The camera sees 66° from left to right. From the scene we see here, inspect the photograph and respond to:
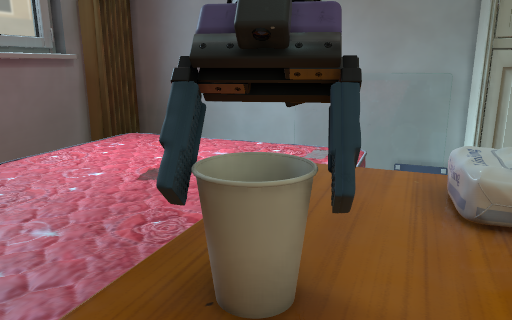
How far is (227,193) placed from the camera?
8.19 inches

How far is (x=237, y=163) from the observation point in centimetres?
26.9

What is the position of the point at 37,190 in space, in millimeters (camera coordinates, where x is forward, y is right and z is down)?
(1392, -764, 107)

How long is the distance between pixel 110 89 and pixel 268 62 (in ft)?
9.090

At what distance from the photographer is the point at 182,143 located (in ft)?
0.769

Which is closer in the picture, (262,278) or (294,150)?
(262,278)

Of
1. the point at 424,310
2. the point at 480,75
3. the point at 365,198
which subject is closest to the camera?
the point at 424,310

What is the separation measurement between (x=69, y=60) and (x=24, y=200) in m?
1.605

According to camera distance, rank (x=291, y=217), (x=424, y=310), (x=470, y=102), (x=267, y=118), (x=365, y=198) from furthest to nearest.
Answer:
1. (x=267, y=118)
2. (x=470, y=102)
3. (x=365, y=198)
4. (x=424, y=310)
5. (x=291, y=217)

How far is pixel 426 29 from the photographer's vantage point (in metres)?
2.230

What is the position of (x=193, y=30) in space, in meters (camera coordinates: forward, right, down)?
(2.772, -0.435, -0.902)

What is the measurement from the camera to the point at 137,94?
3070 millimetres

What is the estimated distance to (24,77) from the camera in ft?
7.623

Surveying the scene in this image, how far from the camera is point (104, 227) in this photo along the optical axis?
3.579 feet

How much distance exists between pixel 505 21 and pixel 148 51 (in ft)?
7.378

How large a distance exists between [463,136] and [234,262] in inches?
94.02

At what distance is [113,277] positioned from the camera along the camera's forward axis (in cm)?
82.0

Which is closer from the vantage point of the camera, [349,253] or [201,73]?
[201,73]

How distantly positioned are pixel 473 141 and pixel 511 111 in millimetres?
202

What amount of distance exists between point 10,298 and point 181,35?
2360mm

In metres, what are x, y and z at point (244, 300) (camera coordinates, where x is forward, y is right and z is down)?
(0.229, -0.007, 0.081)

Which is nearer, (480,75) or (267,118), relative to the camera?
(480,75)

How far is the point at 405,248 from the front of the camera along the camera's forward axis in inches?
12.60
